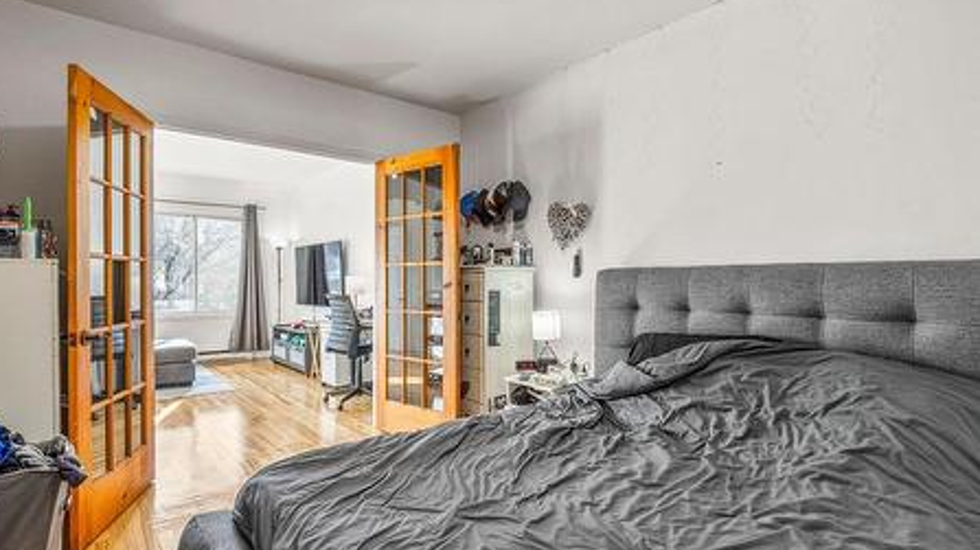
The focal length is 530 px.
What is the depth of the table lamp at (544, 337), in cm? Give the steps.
Edge pixels: (547, 310), (547, 365)
Physical size ~ 35.1 cm
Size in pixels = 365 - 310 = 55 px
Depth = focal length * physical size / size in pixels = 530 * 35.1 / 55 = 338.2 cm
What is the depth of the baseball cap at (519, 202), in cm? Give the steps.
Edge pixels: (519, 180), (518, 222)
Physical size ~ 29.4 cm
Size in pixels = sqrt((519 - 518)**2 + (222 - 180)**2) = 42 px
Depth = focal length * physical size / size in pixels = 530 * 29.4 / 42 = 371.0 cm
